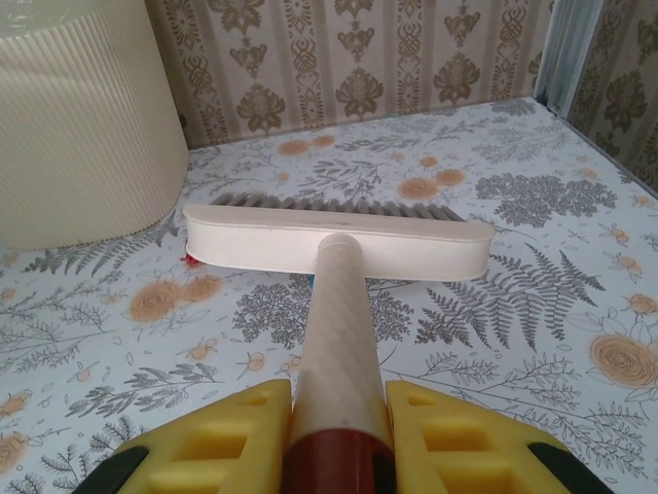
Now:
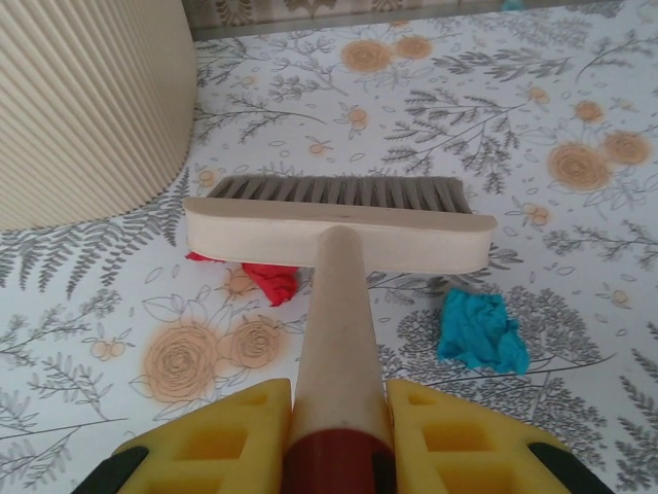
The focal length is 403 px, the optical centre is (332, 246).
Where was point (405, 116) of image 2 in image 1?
[312, 174]
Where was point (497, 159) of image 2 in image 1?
[366, 189]
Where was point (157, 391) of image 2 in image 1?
[137, 316]
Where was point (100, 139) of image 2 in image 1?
[123, 178]
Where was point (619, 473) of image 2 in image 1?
[417, 334]
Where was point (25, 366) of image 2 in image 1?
[60, 310]
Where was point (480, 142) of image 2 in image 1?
[357, 182]
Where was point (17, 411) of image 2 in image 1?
[52, 331]
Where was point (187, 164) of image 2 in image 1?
[175, 207]
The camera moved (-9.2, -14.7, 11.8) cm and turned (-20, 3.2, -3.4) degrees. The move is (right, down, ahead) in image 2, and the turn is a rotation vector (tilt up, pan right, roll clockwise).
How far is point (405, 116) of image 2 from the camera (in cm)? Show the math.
Match in image 1: (312, 174)
Lens distortion: small
Without the rotation = (312, 174) rotated by (20, -3.2, 3.4) degrees = (294, 9)
Disparity in x = 294 − 405 = -111 px
Pixels from centre = 294 − 332 = -38 px
Depth = (focal length × move right − pixels from centre × move ahead) ÷ disparity = (403 × (-9.2) − (-38) × 11.8) ÷ (-111) = (-3707.6 − (-448.4)) ÷ (-111) = -3259.2 ÷ (-111) = 29.4 cm
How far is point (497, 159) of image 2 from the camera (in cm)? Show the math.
Match in image 1: (366, 189)
Lens distortion: small
Without the rotation = (366, 189) rotated by (20, -3.2, 3.4) degrees = (354, 34)
Disparity in x = 354 − 497 = -143 px
Pixels from centre = 354 − 332 = 22 px
Depth = (focal length × move right − pixels from centre × move ahead) ÷ disparity = (403 × (-9.2) − 22 × 11.8) ÷ (-143) = (-3707.6 − 259.6) ÷ (-143) = -3967.2 ÷ (-143) = 27.7 cm
